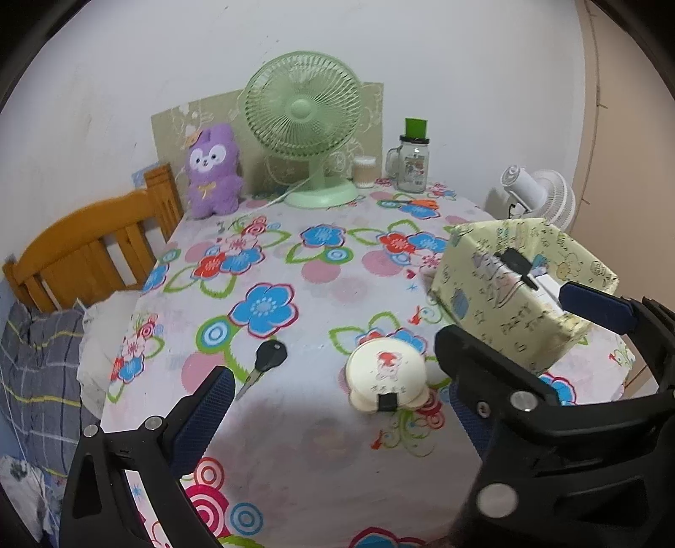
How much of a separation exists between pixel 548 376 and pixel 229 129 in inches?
28.56

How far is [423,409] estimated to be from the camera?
201mm

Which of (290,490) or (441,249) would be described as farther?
(441,249)

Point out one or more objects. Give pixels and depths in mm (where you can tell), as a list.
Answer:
- green lid [415, 128]: 483 mm
- small cup [365, 172]: 585 mm
- purple plush [213, 171]: 466 mm
- wooden headboard [91, 249]
- black key [266, 361]: 239 mm
- white fan [538, 198]: 614 mm

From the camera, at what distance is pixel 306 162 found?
1.984 ft

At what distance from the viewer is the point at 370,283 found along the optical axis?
0.33 meters

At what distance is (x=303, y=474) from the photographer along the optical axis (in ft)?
0.53

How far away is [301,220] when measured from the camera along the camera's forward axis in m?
0.48

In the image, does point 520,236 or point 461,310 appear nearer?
point 461,310

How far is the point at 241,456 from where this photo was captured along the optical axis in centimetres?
17.0

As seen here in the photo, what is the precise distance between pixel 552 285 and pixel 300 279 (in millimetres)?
348

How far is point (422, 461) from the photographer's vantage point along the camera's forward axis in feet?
0.54

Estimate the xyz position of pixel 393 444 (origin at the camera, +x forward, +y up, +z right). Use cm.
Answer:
(17.9, -11.9, 4.3)

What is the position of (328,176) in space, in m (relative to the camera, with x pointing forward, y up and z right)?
(0.645, 0.318, -0.033)

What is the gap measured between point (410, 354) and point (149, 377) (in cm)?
28.0

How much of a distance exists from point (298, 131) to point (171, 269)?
0.32 meters

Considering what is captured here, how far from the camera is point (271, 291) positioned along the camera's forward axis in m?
0.32

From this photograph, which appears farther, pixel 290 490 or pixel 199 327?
pixel 199 327
